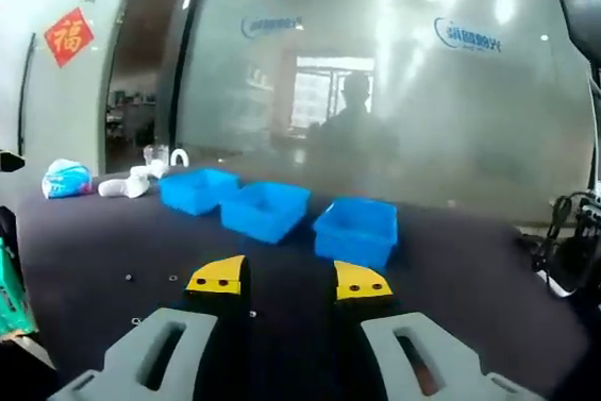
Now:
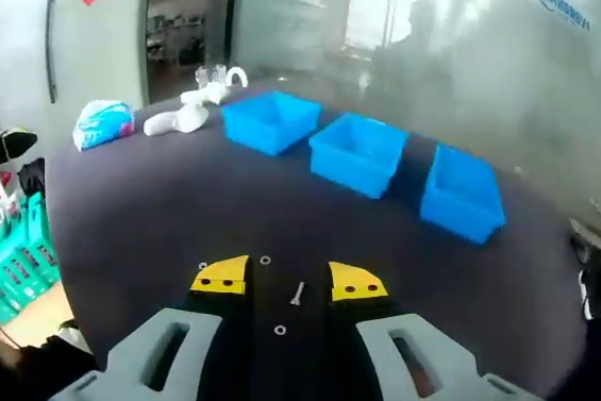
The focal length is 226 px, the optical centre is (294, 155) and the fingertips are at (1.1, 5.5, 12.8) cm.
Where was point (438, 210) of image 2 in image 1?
[329, 245]
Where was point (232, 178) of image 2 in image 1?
[161, 229]
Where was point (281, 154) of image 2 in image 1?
[202, 215]
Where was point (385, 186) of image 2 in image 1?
[283, 234]
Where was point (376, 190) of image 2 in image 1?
[274, 238]
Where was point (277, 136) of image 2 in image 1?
[199, 199]
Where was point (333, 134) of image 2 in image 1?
[244, 197]
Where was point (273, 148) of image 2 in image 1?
[195, 209]
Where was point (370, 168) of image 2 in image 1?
[271, 220]
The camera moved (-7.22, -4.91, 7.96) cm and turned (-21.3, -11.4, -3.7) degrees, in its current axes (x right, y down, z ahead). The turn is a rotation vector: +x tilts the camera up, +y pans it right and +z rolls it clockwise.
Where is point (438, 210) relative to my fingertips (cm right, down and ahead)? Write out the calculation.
Same point in image 1: (329, 245)
Lens distortion: too large to triangulate
Depth by eye: about 23.6 cm
Right of the camera: about 18.0 cm
Down from the camera: about 6.9 cm
Offset = (right, down, depth) - fingertips = (18.0, 6.9, 23.6) - (1.1, 5.5, 12.8) = (16.9, 1.4, 10.8) cm
If I closed now, would that point be between the fingertips? no
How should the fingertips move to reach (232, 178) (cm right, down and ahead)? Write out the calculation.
Same point in image 1: (161, 229)
Lens distortion: too large to triangulate
Depth by eye: about 29.6 cm
Right of the camera: about -8.4 cm
Down from the camera: about 3.1 cm
Offset = (right, down, depth) - fingertips = (-8.4, 3.1, 29.6) - (1.1, 5.5, 12.8) = (-9.5, -2.4, 16.8) cm
If I closed now, would that point be between the fingertips? no
